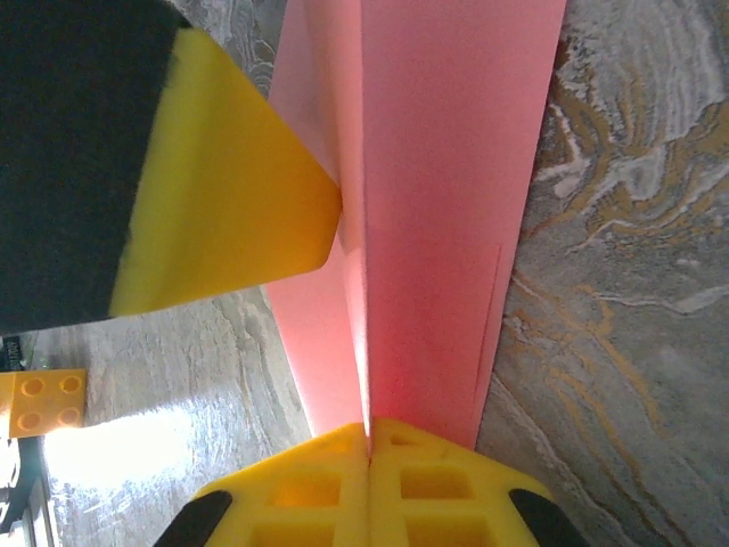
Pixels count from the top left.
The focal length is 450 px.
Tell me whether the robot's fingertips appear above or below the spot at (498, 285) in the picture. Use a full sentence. In the picture, the robot's fingertips are below the spot at (498, 285).
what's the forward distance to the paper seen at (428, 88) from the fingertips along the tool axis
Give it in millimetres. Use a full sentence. The axial distance from the jaws to the paper seen at (428, 88) is 37 mm.
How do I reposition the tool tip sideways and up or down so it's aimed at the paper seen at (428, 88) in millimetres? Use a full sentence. The lateral and vertical move bringing the gripper in line with the paper seen at (428, 88) is 13 mm right and 67 mm up.
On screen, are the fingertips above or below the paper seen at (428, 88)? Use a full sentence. The fingertips appear below the paper seen at (428, 88) in the photo.
